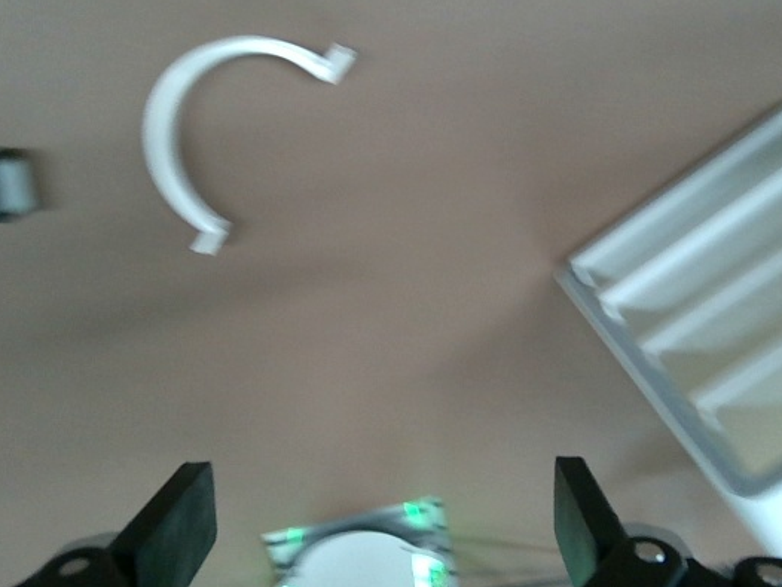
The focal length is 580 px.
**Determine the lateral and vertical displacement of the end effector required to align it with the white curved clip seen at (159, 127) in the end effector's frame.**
left 18.8 centimetres / up 13.3 centimetres

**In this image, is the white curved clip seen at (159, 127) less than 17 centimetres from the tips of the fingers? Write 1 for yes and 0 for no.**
0

